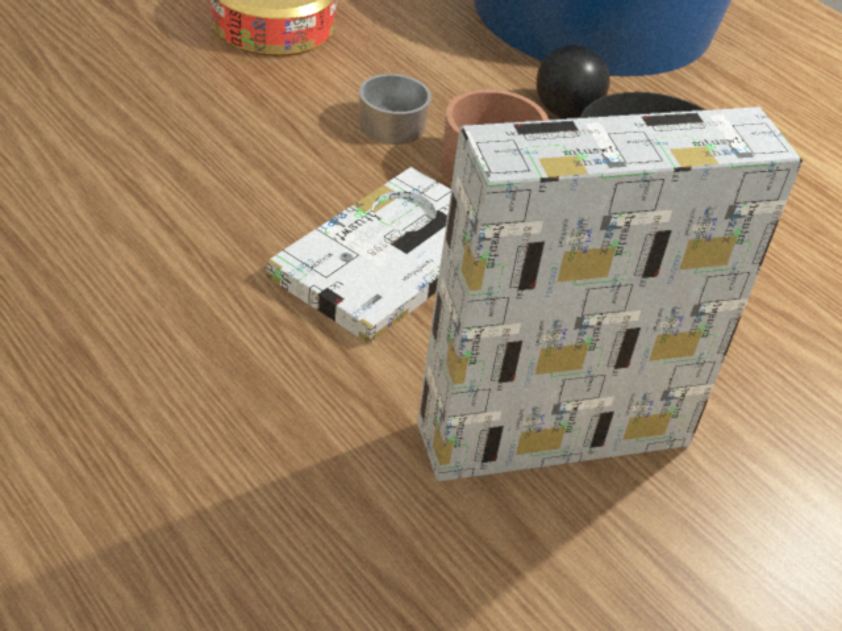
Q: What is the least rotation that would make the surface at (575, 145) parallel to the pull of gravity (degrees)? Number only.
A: 90
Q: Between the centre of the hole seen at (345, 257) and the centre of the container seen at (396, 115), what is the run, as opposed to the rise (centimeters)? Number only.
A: 14.7
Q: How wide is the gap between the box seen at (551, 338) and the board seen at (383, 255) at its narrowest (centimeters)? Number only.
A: 5.7
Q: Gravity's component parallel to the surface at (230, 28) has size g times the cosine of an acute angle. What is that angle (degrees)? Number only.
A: 0
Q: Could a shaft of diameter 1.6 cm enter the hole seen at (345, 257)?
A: No.
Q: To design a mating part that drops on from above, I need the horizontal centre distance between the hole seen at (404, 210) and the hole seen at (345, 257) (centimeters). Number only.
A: 5.4
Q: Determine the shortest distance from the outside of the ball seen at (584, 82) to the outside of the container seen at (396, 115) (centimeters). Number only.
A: 7.2
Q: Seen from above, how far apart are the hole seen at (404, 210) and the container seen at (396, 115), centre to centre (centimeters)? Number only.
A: 10.1
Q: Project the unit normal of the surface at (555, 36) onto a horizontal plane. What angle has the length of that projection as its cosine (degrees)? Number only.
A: 8
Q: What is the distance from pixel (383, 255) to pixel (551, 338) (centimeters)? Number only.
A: 16.7
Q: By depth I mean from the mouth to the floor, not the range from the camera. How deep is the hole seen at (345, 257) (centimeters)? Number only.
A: 0.5
